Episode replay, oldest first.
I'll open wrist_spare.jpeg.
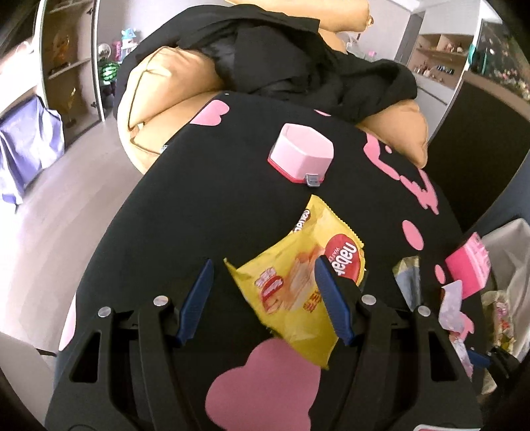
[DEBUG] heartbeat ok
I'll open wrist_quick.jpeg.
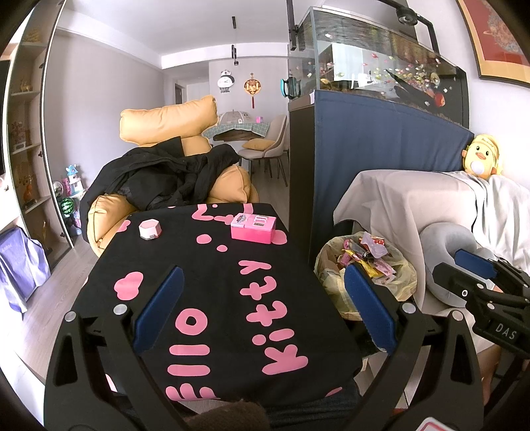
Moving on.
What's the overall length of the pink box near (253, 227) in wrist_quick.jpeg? It's about 11.4cm long.
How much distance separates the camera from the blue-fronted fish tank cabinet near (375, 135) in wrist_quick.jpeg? It's 60.3cm away.
